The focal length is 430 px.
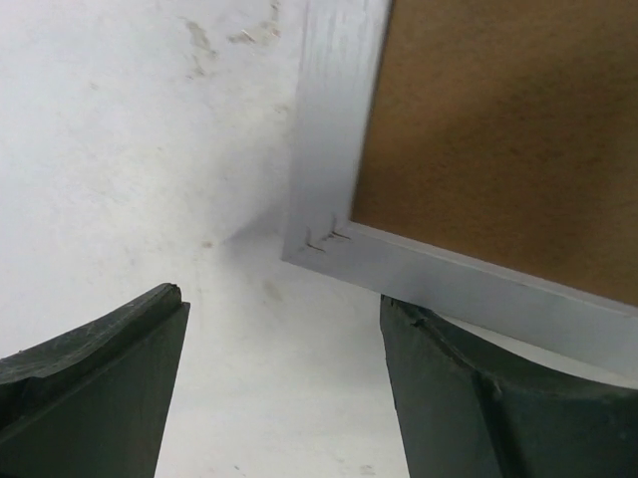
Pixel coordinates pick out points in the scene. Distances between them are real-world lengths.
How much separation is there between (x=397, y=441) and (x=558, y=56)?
0.155 meters

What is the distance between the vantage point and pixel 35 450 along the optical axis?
0.206ft

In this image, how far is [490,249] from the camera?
5.22 inches

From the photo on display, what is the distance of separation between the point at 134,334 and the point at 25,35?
0.423 feet

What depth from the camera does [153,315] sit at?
0.113m

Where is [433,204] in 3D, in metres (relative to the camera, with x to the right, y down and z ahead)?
(0.034, -0.010, 0.132)

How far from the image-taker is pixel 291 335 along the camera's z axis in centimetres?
17.8

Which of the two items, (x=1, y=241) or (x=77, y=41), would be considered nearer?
(x=77, y=41)

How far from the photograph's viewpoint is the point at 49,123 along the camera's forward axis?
0.170 metres

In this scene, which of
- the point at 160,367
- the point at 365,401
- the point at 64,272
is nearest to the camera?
the point at 160,367

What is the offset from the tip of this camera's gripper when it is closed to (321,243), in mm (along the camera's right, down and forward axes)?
(14, -17, 2)

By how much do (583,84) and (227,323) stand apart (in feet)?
0.498

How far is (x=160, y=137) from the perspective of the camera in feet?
0.504

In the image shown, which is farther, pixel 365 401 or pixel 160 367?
pixel 365 401

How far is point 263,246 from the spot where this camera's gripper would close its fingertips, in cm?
2.1

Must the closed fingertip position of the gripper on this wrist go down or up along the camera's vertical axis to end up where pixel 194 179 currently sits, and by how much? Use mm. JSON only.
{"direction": "up", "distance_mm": 41}

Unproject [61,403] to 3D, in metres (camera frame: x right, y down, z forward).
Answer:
(-0.043, 0.028, 0.070)

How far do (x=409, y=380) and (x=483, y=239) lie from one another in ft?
0.162

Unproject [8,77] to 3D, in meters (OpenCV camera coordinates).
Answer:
(-0.125, -0.065, 0.166)

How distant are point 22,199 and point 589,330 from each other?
0.784 feet

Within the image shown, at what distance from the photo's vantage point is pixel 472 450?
71 millimetres

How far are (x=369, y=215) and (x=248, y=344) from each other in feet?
0.285

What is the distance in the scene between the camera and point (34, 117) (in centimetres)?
17.1

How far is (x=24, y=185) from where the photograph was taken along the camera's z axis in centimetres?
19.5

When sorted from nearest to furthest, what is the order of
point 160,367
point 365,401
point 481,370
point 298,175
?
point 481,370
point 160,367
point 298,175
point 365,401

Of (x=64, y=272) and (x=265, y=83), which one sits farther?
(x=64, y=272)

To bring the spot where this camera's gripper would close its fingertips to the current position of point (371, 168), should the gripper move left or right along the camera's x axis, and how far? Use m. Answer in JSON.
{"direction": "right", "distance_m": 0.029}
